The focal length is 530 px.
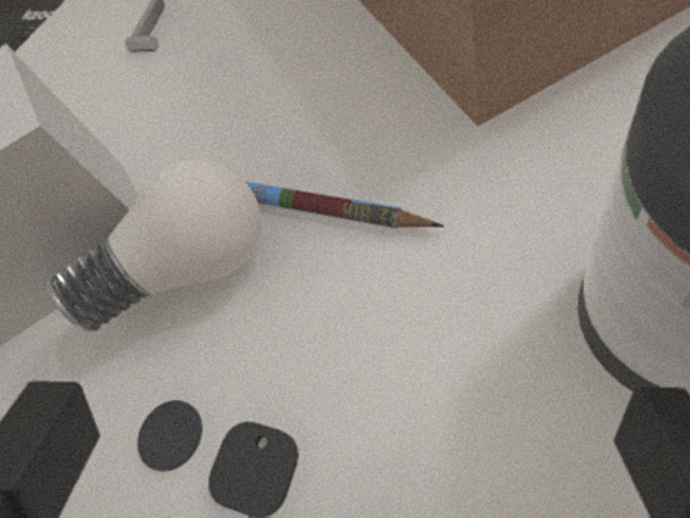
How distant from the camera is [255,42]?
28.2 cm

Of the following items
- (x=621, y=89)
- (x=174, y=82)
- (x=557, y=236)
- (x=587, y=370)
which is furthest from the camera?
(x=174, y=82)

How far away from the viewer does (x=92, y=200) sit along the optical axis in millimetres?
200

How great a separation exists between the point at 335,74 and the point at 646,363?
7.31 inches

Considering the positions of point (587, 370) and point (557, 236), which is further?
point (557, 236)

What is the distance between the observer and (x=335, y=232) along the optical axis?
0.691ft

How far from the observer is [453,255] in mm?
193

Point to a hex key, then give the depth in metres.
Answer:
(145,29), 0.303 metres

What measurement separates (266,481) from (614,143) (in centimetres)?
17.4

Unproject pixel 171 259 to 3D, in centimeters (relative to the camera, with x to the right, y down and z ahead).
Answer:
(-5.9, 0.0, 18.3)

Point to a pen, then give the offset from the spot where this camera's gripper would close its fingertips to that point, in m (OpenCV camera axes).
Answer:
(338, 207), offset (-0.005, -0.051, 0.101)

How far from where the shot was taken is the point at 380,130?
0.757ft

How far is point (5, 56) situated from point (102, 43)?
13.3 cm

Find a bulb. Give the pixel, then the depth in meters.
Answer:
(163, 243), 0.181 meters

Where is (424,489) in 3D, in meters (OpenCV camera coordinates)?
(0.024, 0.069, 0.158)

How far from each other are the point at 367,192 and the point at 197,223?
0.234ft

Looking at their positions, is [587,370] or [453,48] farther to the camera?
[453,48]

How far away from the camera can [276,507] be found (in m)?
0.163

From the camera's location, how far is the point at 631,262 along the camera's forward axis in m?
0.115

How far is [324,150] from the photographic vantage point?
0.765 ft

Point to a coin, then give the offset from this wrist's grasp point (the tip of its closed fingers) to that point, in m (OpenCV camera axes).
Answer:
(170, 435), offset (-0.063, 0.030, 0.079)
